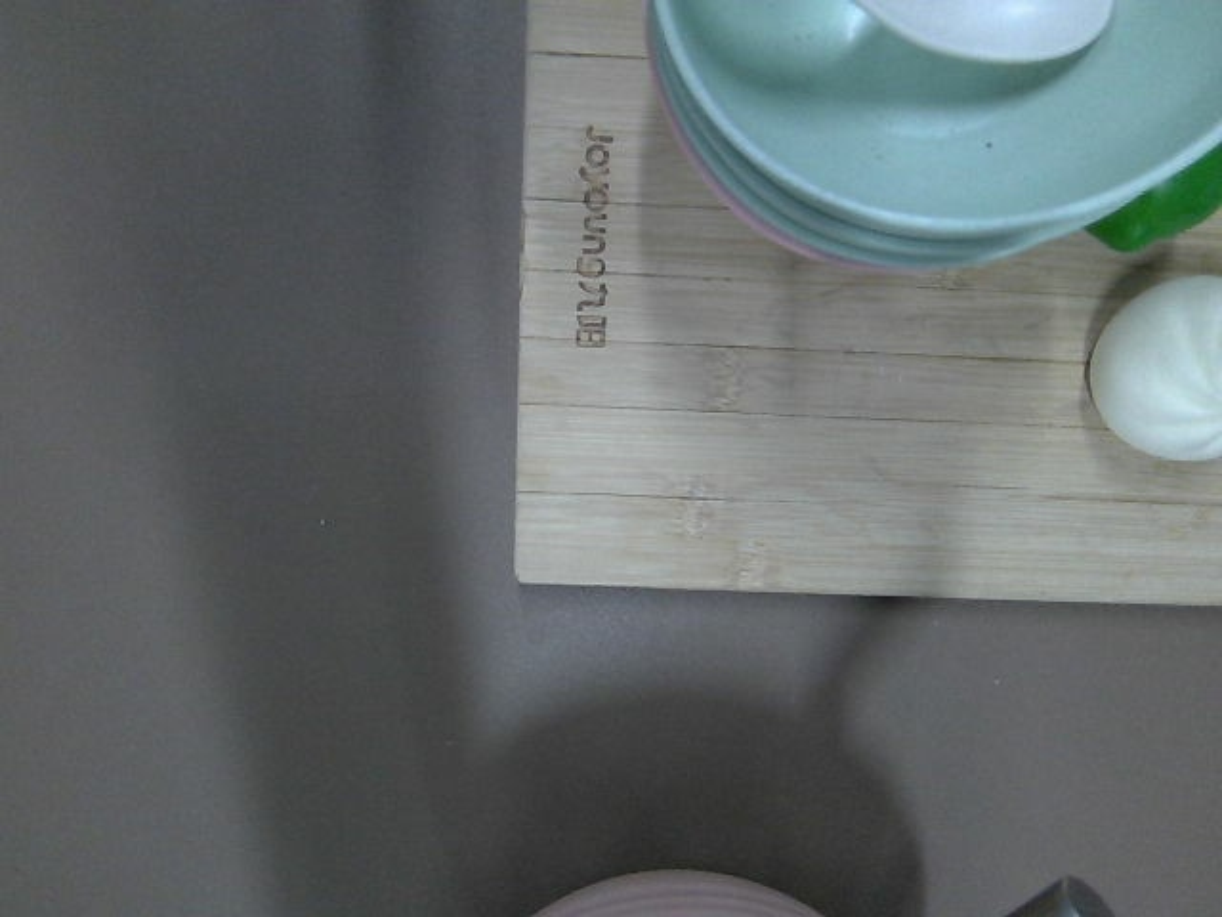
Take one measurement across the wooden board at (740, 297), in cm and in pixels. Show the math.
True size ≈ 20.0 cm
Edge pixels: (523, 292), (1113, 308)
Size in the image = √((1113 − 523)² + (308 − 292)²) = 590 px
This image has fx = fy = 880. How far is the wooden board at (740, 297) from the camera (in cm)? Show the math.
Distance = focal length × true size / size in the image = 880 × 20.0 / 590 = 29.8 cm
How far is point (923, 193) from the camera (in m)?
0.22
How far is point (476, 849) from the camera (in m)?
0.34
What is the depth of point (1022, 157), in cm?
21.8
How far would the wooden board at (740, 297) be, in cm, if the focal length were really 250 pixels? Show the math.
Distance = focal length × true size / size in the image = 250 × 20.0 / 590 = 8.5 cm
